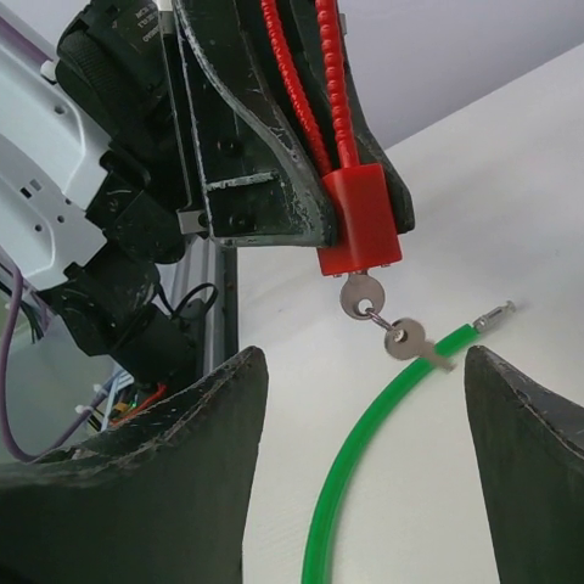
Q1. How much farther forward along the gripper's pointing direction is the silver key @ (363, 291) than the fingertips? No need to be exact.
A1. 3 cm

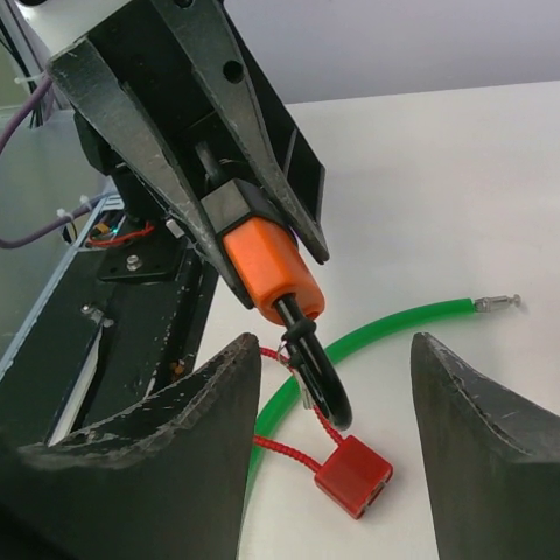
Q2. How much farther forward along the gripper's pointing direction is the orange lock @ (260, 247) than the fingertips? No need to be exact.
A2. 3 cm

